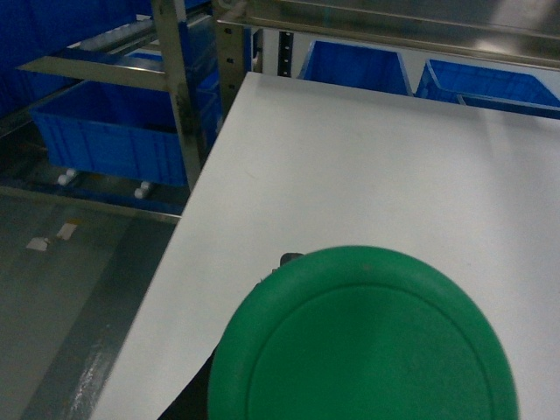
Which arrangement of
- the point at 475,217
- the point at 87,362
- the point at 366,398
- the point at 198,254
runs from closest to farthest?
the point at 366,398, the point at 198,254, the point at 475,217, the point at 87,362

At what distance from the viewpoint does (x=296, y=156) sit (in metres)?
0.421

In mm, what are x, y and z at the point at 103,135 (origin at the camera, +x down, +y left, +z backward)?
(-233, 514, -970)

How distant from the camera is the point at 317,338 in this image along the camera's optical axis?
76 mm

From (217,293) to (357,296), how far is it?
23.8 cm

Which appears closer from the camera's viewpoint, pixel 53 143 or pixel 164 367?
pixel 164 367

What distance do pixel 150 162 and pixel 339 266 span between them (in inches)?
40.45

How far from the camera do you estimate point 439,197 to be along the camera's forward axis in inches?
15.74

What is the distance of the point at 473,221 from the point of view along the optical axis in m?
0.381

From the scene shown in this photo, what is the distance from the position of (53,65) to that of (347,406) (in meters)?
0.759

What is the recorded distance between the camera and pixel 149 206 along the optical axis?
995mm

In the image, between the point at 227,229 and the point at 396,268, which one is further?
the point at 227,229

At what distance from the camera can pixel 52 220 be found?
1322 mm

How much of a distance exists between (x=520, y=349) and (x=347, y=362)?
291mm

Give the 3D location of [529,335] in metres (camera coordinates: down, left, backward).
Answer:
(0.100, -0.207, -0.299)

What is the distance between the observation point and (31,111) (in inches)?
37.70

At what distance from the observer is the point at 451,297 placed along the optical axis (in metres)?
0.076
